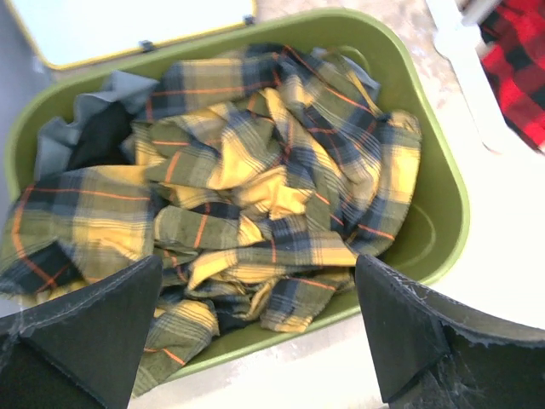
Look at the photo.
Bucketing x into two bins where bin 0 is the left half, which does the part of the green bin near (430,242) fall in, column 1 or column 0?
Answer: column 1
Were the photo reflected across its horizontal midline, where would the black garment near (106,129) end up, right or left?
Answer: left
